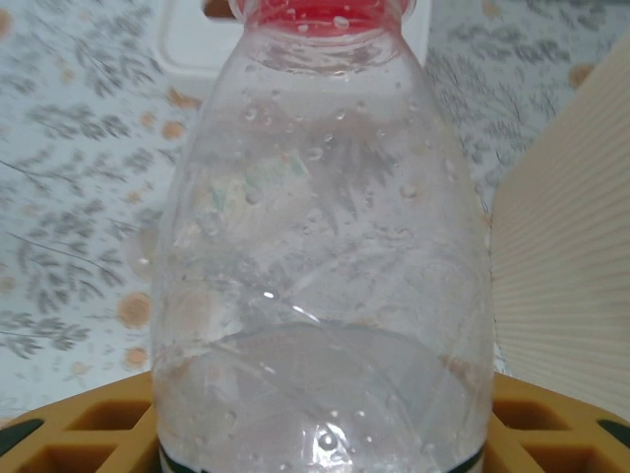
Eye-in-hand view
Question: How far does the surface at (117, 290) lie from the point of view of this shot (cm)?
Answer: Around 32.5 cm

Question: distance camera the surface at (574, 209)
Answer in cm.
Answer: Around 18.4 cm

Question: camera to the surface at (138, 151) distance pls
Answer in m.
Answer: Around 0.351 m

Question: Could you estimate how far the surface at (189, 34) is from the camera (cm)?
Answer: Around 27.2 cm

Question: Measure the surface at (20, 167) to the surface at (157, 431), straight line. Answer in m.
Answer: Around 0.397 m

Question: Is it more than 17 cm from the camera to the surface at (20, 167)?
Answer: Yes

